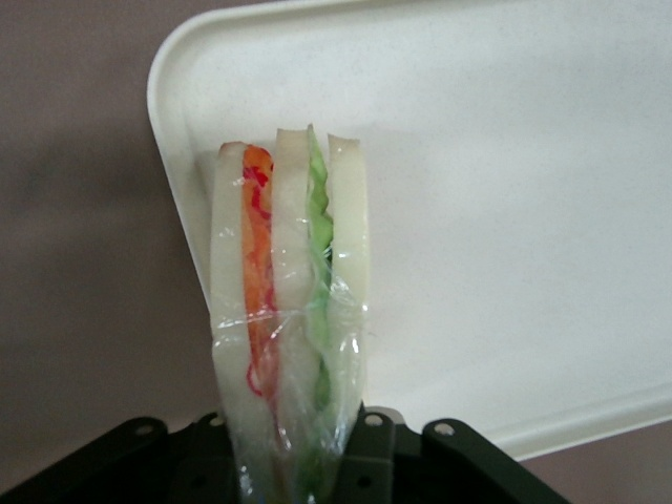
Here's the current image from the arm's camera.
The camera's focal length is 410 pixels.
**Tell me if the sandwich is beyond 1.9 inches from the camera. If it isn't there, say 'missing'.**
yes

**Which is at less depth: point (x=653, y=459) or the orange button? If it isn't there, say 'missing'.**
missing

